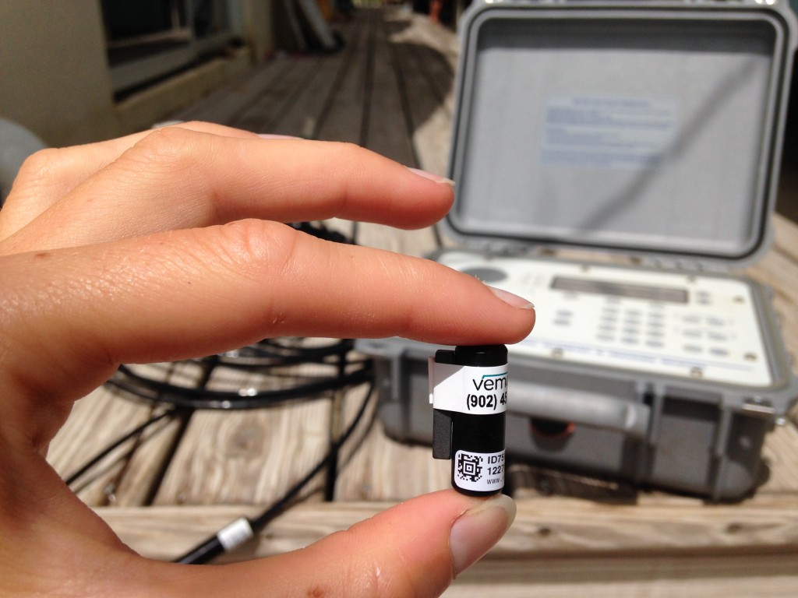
Has the case handle near x=579, y=407 got more than 31 centimeters of space between it and the camera? True or false?
true

Give me the depth of the display screen near x=620, y=289. Report lengths in cm. Just the number.
74

Depth of point x=410, y=482 from the viewer? Report lengths in cm. Just the number.
66

If you measured from the camera, how much farther would point x=657, y=85 be than point x=44, y=332? Report lengths in cm. Just the number.
43

What distance separates point x=105, y=193 from the camera? Report lengths in cm. Just the number.
45

